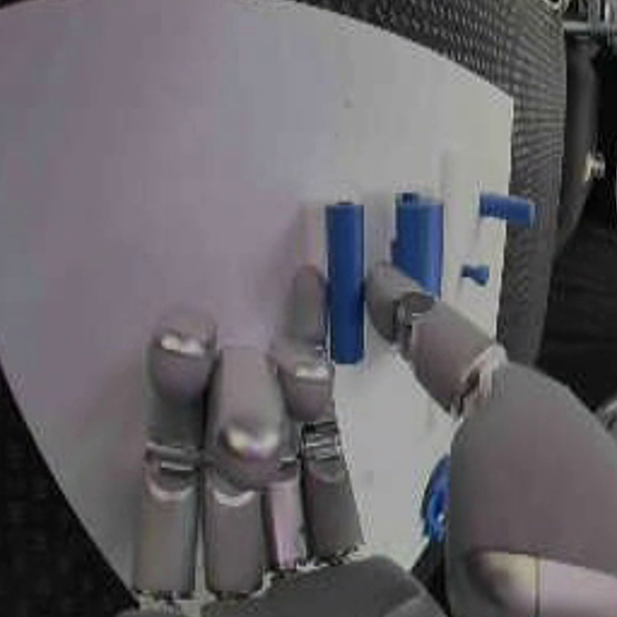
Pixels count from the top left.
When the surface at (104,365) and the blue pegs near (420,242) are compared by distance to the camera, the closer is the surface at (104,365).
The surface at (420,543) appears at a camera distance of 29.1 cm.
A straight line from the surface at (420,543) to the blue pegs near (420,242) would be 28.0 cm long.
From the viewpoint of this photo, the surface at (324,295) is 13.0 cm away.
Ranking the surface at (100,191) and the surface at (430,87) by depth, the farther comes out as the surface at (430,87).
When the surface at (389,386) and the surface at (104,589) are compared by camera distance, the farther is the surface at (389,386).
